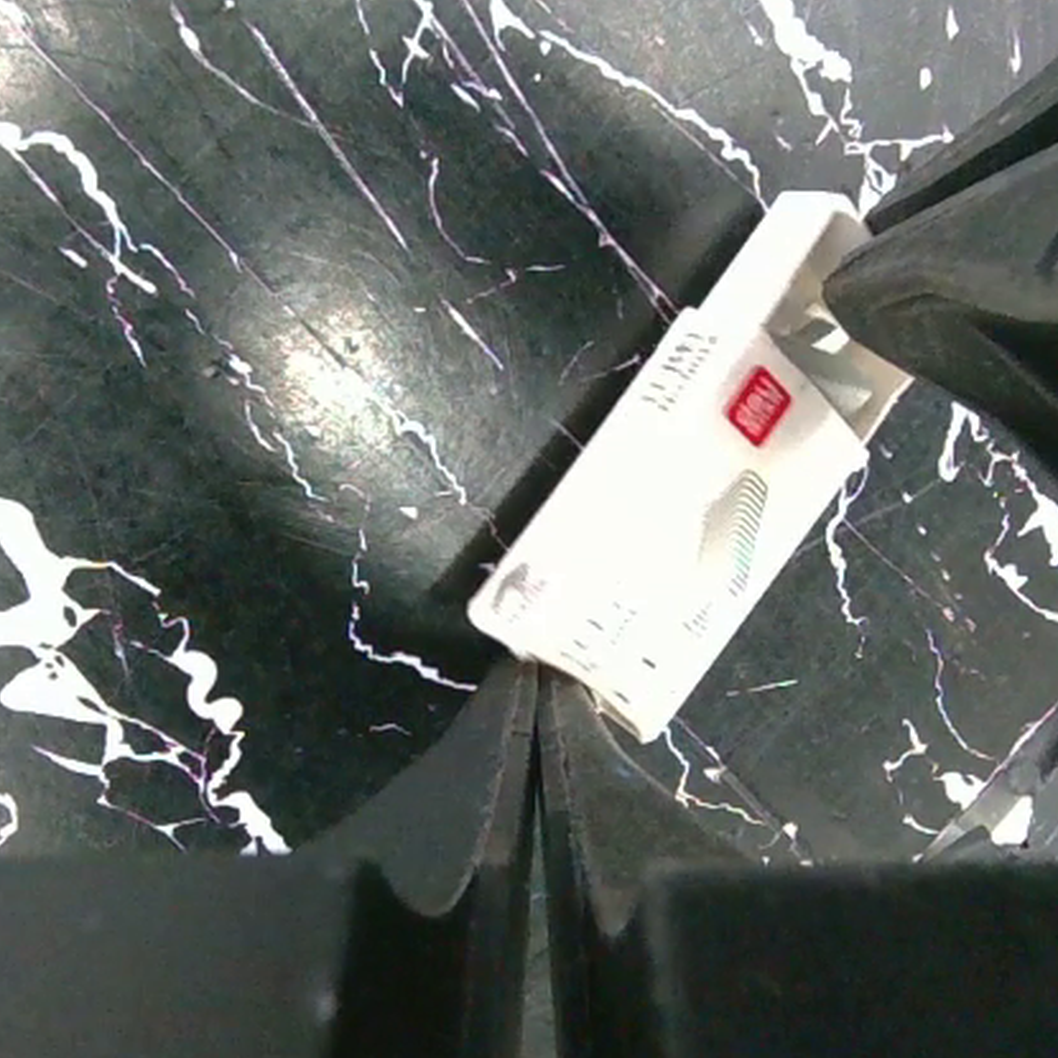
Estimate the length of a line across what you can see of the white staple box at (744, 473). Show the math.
Physical size ≈ 3.2 cm
Opposite edges: (628, 388), (813, 524)
Size in the image = √((813 - 628)² + (524 - 388)²) = 230 px
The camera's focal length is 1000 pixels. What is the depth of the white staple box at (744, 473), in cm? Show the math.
Distance from the camera = focal length × physical size / size in the image = 1000 × 3.2 / 230 = 13.9 cm
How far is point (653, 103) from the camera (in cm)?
13.1
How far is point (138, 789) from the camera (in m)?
0.132
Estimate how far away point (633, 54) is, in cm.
12.7
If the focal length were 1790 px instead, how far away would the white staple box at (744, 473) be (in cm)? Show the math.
Distance from the camera = focal length × physical size / size in the image = 1790 × 3.2 / 230 = 24.9 cm
